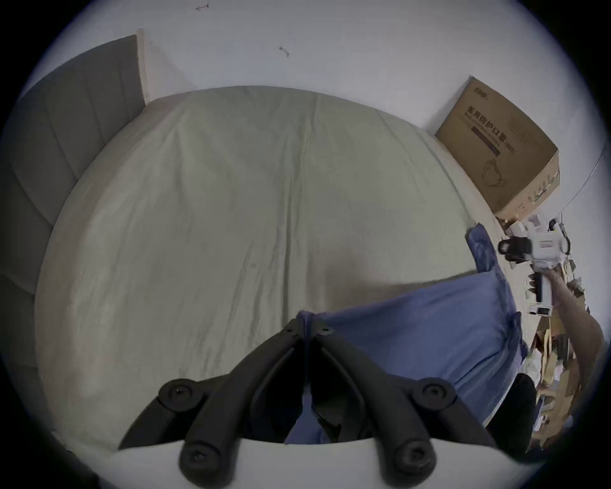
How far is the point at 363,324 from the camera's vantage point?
18.9cm

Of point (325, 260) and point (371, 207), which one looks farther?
point (371, 207)

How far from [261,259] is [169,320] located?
0.125 meters

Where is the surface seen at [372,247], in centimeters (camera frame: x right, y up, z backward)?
(9.3, -0.2, -24.2)

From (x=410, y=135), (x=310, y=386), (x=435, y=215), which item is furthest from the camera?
(x=410, y=135)

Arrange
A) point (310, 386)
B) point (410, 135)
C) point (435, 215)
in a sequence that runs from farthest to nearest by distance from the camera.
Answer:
point (410, 135), point (435, 215), point (310, 386)

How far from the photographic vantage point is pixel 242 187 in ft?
0.799

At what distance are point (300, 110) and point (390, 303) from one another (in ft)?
1.722

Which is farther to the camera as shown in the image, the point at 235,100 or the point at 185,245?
the point at 235,100

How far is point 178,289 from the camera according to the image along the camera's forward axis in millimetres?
161

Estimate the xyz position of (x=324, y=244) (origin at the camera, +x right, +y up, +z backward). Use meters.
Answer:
(0.024, 0.001, -0.226)

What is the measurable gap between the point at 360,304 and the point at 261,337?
0.116 metres

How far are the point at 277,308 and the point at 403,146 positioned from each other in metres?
0.581

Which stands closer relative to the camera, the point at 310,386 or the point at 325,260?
the point at 310,386

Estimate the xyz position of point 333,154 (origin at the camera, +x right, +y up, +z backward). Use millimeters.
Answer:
(56, 182, -332)

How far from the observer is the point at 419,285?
229mm

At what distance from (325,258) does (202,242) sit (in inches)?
5.86

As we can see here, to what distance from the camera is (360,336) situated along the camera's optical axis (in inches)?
7.16

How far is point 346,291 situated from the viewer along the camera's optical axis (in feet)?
0.665

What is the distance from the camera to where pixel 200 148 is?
274 millimetres

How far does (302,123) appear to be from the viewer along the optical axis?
380mm

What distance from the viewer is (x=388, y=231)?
0.264 metres

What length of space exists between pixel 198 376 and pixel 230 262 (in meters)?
0.129
